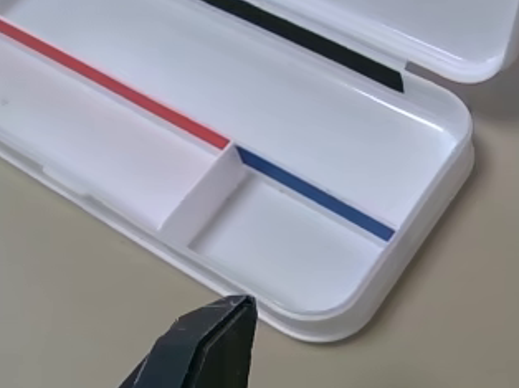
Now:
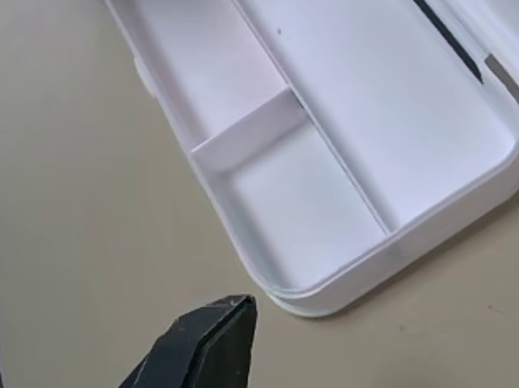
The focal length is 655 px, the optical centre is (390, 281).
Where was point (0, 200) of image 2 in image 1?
out of view
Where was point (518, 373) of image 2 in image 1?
out of view
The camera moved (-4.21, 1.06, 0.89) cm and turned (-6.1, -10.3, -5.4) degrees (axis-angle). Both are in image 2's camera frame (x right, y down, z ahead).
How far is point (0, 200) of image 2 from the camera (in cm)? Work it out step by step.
Match in image 1: out of view, so can't triangulate
Estimated depth ≈ 22.0 cm
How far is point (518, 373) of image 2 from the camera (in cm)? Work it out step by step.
Match in image 1: out of view, so can't triangulate
Estimated depth ≈ 16.3 cm
